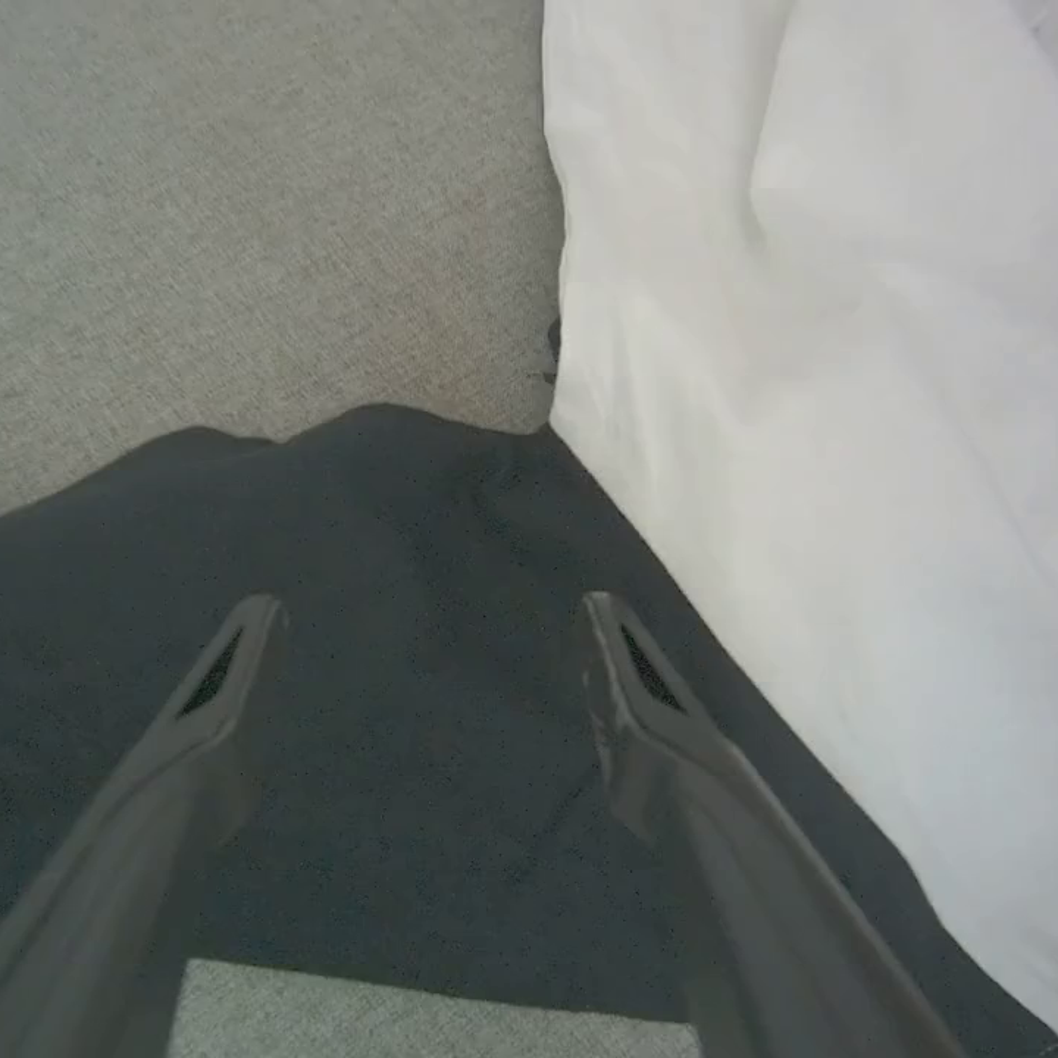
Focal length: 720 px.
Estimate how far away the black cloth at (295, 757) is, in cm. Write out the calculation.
Real size ~ 13.0 cm
Edge pixels: (286, 967), (310, 431)
Apparent size = sqrt((310 - 286)**2 + (967 - 431)**2) = 537 px
Distance from the camera = focal length * real size / apparent size = 720 * 13.0 / 537 = 17.4 cm
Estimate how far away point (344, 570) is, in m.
0.19
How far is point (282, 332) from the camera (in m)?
0.21
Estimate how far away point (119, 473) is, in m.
0.19
